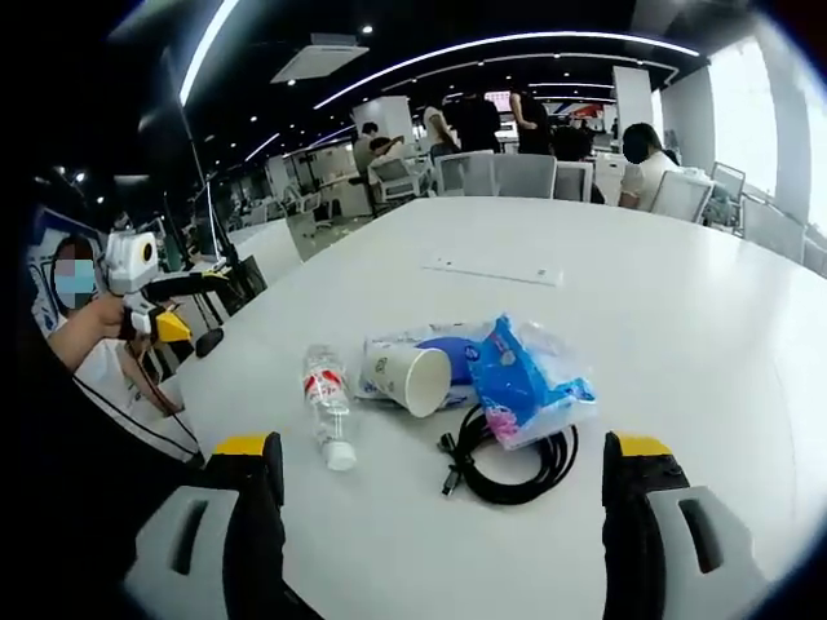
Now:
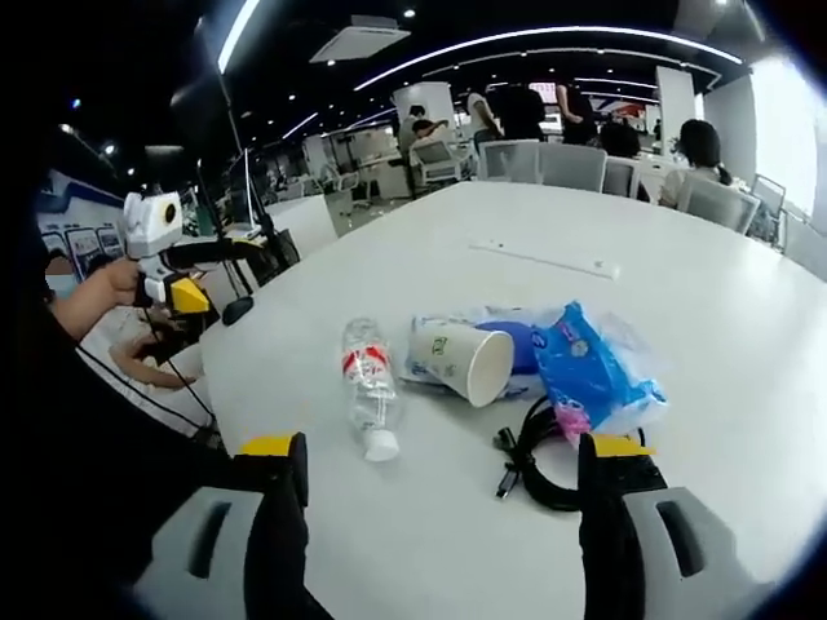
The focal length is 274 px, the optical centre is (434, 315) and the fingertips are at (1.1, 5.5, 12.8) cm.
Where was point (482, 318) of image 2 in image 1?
[426, 336]
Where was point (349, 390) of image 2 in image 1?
[311, 409]
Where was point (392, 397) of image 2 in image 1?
[346, 413]
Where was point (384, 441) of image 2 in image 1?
[342, 452]
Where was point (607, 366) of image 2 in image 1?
[529, 372]
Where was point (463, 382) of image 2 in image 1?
[402, 397]
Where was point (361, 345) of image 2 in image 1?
[318, 369]
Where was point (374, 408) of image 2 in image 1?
[332, 424]
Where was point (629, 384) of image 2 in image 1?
[548, 387]
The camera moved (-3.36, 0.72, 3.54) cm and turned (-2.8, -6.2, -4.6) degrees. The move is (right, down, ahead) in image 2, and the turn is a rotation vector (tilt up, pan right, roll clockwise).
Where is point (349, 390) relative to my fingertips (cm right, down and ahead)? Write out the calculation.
Match in image 1: (311, 409)
Lens distortion: too large to triangulate
Estimated depth ≈ 26.6 cm
Right of the camera ≈ -8.9 cm
Down from the camera ≈ 7.8 cm
Offset = (right, down, depth) - fingertips = (-8.9, 7.8, 26.6) - (1.1, 5.5, 12.8) = (-10.0, 2.3, 13.8) cm
Between the fingers? no
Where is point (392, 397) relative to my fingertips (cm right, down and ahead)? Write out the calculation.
Match in image 1: (346, 413)
Lens distortion: too large to triangulate
Estimated depth ≈ 25.6 cm
Right of the camera ≈ -4.2 cm
Down from the camera ≈ 8.0 cm
Offset = (right, down, depth) - fingertips = (-4.2, 8.0, 25.6) - (1.1, 5.5, 12.8) = (-5.3, 2.5, 12.8) cm
Between the fingers? no
